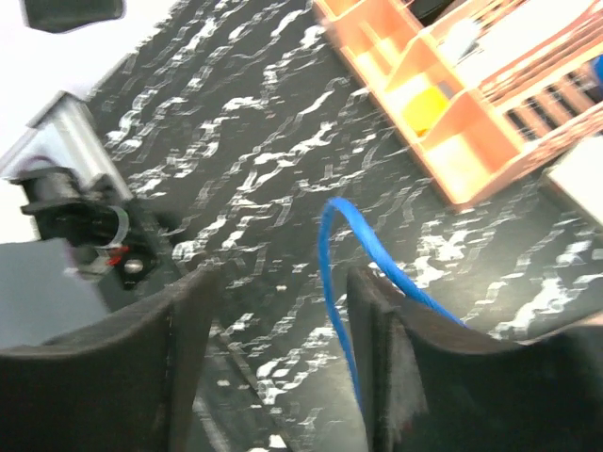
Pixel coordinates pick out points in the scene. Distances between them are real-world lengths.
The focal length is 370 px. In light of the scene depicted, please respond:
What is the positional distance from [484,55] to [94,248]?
58.3cm

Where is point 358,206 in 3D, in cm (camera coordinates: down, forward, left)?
(-2.8, 44.9, -6.8)

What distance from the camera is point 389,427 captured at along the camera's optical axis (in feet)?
0.35

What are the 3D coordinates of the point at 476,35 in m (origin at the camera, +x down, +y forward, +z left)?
(-0.203, 0.382, -0.181)

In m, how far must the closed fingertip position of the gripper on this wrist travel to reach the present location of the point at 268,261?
0.33

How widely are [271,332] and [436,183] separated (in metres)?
0.26

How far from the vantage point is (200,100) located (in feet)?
1.86

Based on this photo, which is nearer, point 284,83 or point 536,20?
point 536,20

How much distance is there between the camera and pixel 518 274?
1.235 feet

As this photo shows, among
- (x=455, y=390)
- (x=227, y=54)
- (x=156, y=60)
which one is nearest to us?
(x=455, y=390)

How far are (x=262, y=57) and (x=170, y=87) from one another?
0.539ft

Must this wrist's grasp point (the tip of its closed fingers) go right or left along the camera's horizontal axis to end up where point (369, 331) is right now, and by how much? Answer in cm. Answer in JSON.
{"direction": "right", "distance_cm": 3.0}

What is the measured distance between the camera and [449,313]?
1.280ft

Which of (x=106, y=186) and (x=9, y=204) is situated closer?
(x=9, y=204)

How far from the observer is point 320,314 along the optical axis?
0.43 meters

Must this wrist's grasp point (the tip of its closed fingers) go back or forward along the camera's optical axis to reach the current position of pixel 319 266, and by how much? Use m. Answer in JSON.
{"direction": "forward", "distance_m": 0.294}

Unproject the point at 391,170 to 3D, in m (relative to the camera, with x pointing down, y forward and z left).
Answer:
(-0.070, 0.444, -0.107)

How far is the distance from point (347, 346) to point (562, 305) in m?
0.22

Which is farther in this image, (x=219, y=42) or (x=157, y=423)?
(x=219, y=42)

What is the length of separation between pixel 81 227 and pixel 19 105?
349mm

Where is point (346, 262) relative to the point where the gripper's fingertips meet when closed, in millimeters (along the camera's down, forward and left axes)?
(22, 289, -60)

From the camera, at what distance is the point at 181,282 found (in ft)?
0.41

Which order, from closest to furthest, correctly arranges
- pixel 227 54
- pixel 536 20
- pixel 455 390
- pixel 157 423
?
pixel 455 390, pixel 157 423, pixel 536 20, pixel 227 54

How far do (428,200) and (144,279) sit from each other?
397 mm

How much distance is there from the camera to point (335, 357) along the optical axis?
418 millimetres

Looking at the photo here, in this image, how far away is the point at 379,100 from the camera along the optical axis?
0.44 metres

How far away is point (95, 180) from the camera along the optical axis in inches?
23.69
